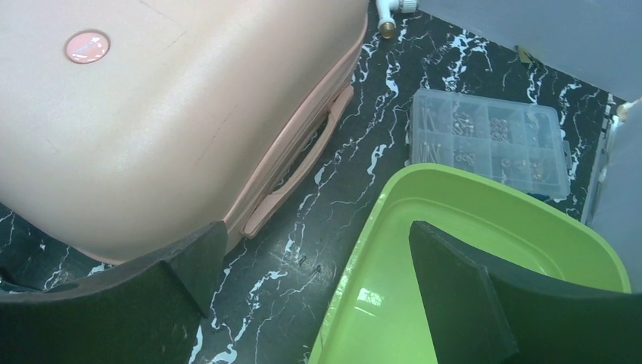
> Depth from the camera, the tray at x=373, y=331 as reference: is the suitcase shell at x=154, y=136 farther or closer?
closer
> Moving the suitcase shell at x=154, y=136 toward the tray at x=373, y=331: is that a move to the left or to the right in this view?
right
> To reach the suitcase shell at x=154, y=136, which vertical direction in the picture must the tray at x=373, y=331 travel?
up
